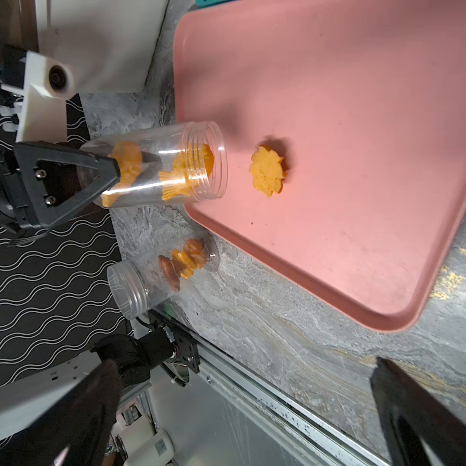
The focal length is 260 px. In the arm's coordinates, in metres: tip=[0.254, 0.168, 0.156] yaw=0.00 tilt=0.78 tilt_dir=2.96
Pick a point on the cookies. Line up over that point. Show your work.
Cookies: pixel (268, 171)
Spot straight below the gripper: (387, 251)
Offset right in the image ≈ -0.106 m
Offset up in the image ≈ 0.047 m
Image right, in the arm's axes = (cos(yaw), sin(yaw)) = (cos(0.00), sin(0.00)) = (1.000, 0.000)
Image up, in the arm's axes = (-sin(yaw), cos(yaw)) = (0.000, 1.000)
Move = offset right · image right + offset up · image up = -0.106 · (1.000, 0.000) + 0.047 · (0.000, 1.000) = (-0.106, 0.047) m
Goal = tip + move = (0.254, 0.168) + (-0.106, 0.047) = (0.148, 0.215) m
Distance to move = √((-0.106)² + 0.047²) = 0.116 m
Already lined up (within 0.02 m)? 0.116 ≥ 0.02, so no
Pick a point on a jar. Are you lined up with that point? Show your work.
Jar: pixel (161, 166)
Spot straight below the gripper: (387, 251)
Offset right in the image ≈ -0.156 m
Offset up in the image ≈ 0.054 m
Image right, in the arm's axes = (cos(yaw), sin(yaw)) = (cos(0.00), sin(0.00)) = (1.000, 0.000)
Image up, in the arm's axes = (-sin(yaw), cos(yaw)) = (0.000, 1.000)
Move = offset right · image right + offset up · image up = -0.156 · (1.000, 0.000) + 0.054 · (0.000, 1.000) = (-0.156, 0.054) m
Goal = tip + move = (0.254, 0.168) + (-0.156, 0.054) = (0.098, 0.222) m
Distance to move = √((-0.156)² + 0.054²) = 0.165 m
Lined up (within 0.02 m)? 0.165 ≥ 0.02, so no
